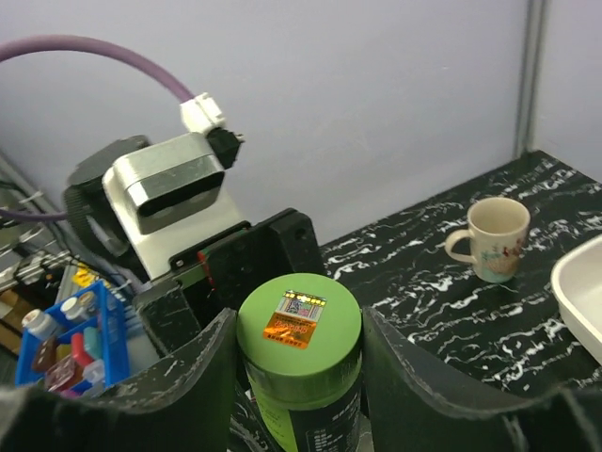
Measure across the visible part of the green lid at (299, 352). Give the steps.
Physical span ≈ 4.9 cm
Edge pixels: (299, 273), (299, 400)
Span in pixels = 400 - 273 = 127 px
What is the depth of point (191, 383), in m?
0.081
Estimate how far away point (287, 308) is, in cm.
14.6
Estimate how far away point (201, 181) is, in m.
0.162
